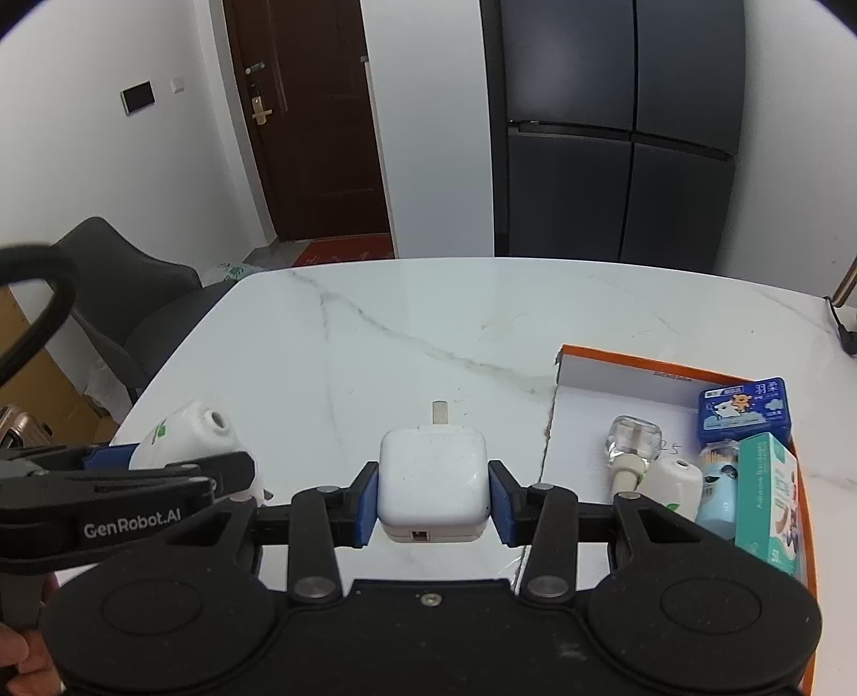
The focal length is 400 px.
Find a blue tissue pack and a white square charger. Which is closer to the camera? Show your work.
Blue tissue pack: pixel (744, 409), depth ≈ 25.9 cm
White square charger: pixel (433, 482), depth ≈ 12.3 cm
Compare the depths: 12.3 < 25.9
Closer: white square charger
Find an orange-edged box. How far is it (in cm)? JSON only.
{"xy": [589, 369], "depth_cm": 34.7}
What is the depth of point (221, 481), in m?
0.149
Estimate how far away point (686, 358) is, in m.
0.384
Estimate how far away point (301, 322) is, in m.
0.494
